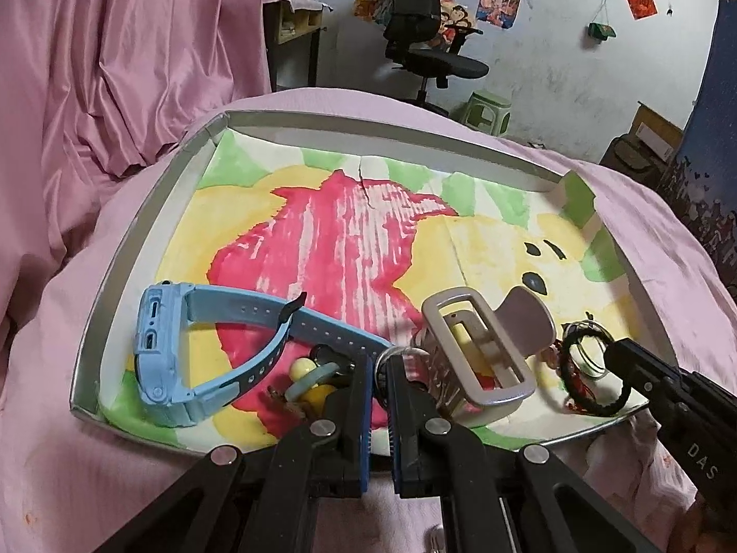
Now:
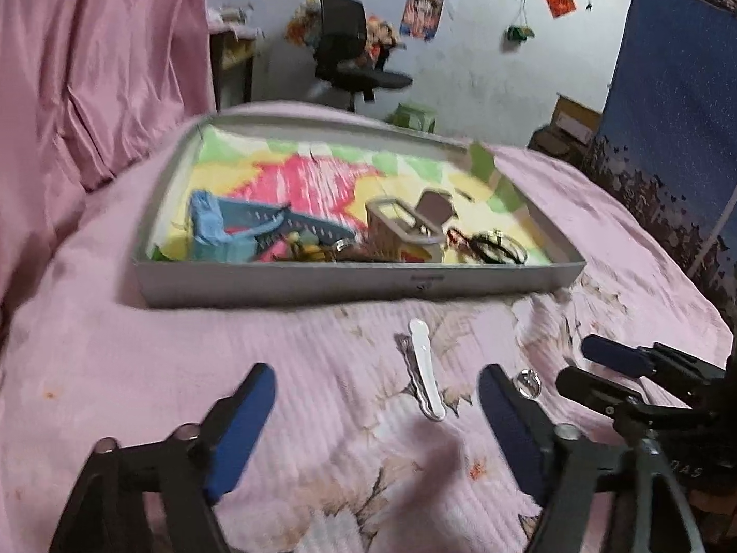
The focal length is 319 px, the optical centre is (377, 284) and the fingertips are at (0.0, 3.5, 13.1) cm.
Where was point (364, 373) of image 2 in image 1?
out of view
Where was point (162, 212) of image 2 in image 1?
[133, 279]
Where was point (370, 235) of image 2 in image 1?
[424, 343]
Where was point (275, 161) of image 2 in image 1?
[307, 185]
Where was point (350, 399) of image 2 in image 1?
out of view
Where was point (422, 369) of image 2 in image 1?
out of view
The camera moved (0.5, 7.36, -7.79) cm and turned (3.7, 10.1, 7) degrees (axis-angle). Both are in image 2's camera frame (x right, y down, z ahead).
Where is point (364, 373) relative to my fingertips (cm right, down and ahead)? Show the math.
In image 1: out of view, so can't triangulate
Depth ≈ 14.2 cm
Right of the camera = (x − centre x) × depth ÷ focal length = (364 − 377) × 14.2 ÷ 319 = -0.6 cm
Down from the camera = (y − centre y) × depth ÷ focal length = (373 − 284) × 14.2 ÷ 319 = 4.0 cm
From the fingertips = (right, down, depth) − fingertips = (-0.6, 4.0, 14.2) − (0.0, 3.5, 13.1) = (-0.6, 0.5, 1.1) cm
Is that point where the fingertips would close? maybe
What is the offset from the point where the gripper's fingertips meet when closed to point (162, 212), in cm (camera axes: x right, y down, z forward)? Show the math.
In image 1: (133, 279)
Lens distortion: too large to triangulate
Depth ≈ 17.3 cm
Right of the camera ≈ -14.4 cm
Down from the camera ≈ -4.8 cm
From the fingertips = (right, down, depth) − fingertips = (-14.4, -4.8, 17.3) − (0.0, 3.5, 13.1) = (-14.4, -8.3, 4.2) cm
Is that point where the fingertips would close? no
